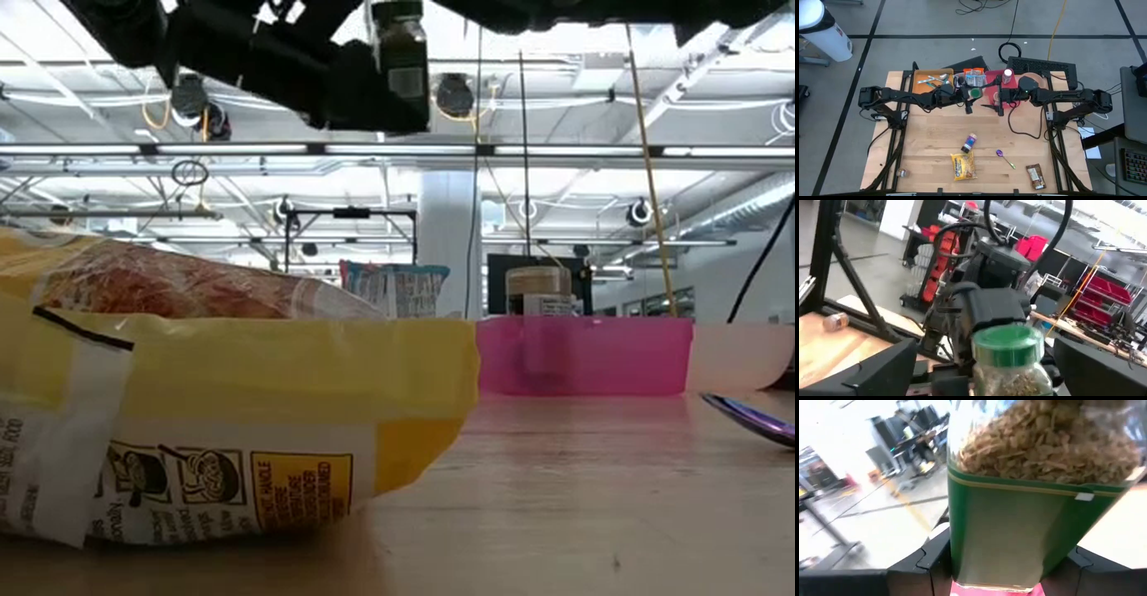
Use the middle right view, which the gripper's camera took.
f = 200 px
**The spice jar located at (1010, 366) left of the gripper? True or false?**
false

